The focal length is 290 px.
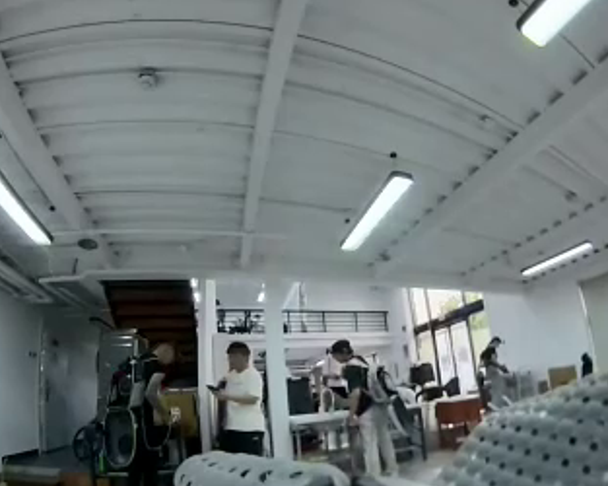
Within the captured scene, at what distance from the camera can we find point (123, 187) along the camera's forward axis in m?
2.431

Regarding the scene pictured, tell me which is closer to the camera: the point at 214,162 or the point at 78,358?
the point at 214,162

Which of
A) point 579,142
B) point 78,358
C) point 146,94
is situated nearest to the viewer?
point 146,94

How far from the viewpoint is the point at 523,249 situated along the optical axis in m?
3.651

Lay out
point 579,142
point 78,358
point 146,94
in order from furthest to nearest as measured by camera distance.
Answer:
point 78,358, point 579,142, point 146,94

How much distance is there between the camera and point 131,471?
183.3 centimetres

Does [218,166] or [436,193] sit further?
[436,193]

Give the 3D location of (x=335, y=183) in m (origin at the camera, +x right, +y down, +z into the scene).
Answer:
(0.266, -0.526, 2.657)

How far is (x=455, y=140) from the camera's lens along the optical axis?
2.180 metres

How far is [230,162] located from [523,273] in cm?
407.0

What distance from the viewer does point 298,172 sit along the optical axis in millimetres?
2508

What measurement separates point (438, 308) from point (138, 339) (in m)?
4.459

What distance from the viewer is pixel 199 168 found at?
2.385 metres

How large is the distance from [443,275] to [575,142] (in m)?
2.643

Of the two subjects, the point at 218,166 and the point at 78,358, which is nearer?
the point at 218,166

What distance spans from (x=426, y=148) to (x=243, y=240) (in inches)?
74.78

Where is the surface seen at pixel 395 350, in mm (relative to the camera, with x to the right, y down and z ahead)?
(1526, 1753, 4502)

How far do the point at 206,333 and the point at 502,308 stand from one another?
4.775m

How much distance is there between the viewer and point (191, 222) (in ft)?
9.891

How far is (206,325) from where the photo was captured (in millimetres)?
3515

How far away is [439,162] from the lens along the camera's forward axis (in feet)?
7.857

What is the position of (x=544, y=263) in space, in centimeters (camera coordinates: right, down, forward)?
(330.5, 8.4, 337.0)

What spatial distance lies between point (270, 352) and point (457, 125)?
9.492 feet
